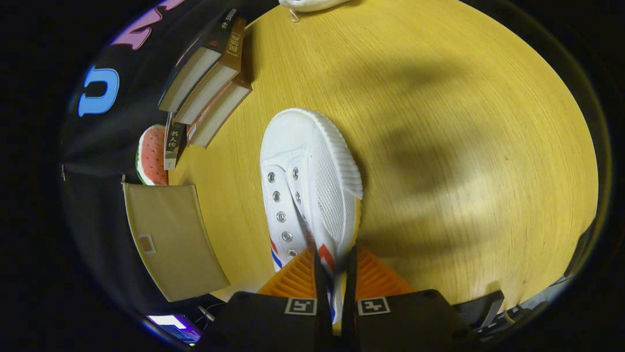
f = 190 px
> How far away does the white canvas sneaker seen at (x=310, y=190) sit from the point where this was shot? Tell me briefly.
It's about 5.1 in away.
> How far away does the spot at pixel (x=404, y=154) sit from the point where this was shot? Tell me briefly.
It's about 5.4 in away.
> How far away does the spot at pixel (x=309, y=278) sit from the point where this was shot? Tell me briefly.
It's about 3.8 in away.
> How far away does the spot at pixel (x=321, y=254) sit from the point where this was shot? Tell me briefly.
It's about 4.7 in away.
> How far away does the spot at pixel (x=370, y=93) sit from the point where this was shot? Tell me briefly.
It's about 6.1 in away.
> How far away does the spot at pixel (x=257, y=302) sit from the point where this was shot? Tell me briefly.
It's about 2.6 in away.
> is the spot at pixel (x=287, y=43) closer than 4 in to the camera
no
